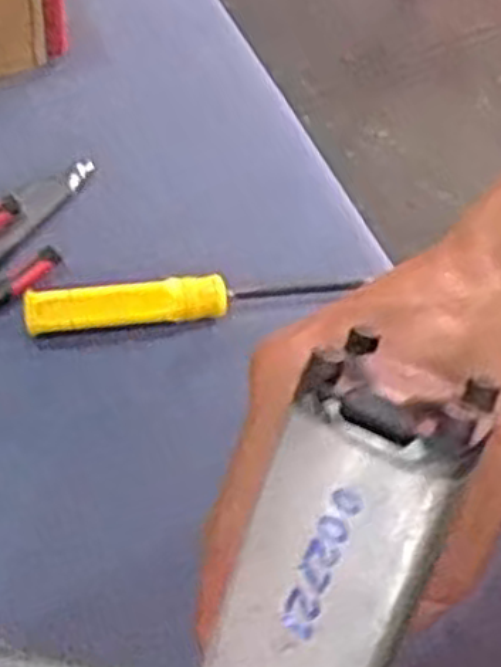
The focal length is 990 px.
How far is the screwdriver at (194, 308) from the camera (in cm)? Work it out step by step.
Edge pixels: (21, 314), (366, 282)
Actual size across the line of sight ≈ 19.8 cm
Size in the image = √((366 − 21)² + (314 − 282)²) = 346 px
Distance from the camera = focal length × actual size ÷ size in the image = 990 × 19.8 ÷ 346 = 56.7 cm
